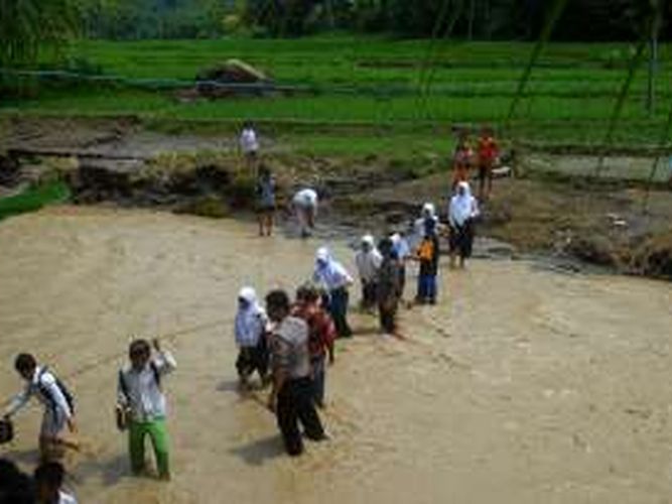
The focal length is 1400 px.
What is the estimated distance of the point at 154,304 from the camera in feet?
53.4

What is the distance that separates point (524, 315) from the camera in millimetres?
15482

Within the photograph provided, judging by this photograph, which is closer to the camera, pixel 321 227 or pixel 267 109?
pixel 321 227

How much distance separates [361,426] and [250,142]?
41.2 feet

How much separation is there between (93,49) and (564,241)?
1228 inches

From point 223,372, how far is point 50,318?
3.47 metres

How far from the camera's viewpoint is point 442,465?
33.8ft

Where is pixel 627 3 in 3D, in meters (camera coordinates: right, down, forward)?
(0.36, -0.31, 1.72)

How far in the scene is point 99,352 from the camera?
13854 millimetres

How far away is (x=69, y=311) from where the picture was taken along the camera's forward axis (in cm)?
1593

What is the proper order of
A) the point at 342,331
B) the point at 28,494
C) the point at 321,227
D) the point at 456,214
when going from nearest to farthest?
the point at 28,494
the point at 342,331
the point at 456,214
the point at 321,227

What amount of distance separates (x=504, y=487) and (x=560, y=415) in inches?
70.4

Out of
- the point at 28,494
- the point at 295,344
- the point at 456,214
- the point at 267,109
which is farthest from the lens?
the point at 267,109

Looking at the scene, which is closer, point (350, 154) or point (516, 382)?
point (516, 382)

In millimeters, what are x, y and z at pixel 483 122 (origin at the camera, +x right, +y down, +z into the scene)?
(2930, -2579, 27809)

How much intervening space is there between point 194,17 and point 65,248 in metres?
59.1

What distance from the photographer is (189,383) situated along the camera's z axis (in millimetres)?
12533

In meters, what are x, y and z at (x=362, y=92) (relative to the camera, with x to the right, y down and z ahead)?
(0.61, -3.71, 32.44)

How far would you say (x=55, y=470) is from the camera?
548cm

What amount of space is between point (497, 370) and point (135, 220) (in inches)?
423

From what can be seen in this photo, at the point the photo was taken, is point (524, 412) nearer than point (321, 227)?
Yes

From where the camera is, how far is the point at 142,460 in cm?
992

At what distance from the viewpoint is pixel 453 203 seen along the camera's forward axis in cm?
1734
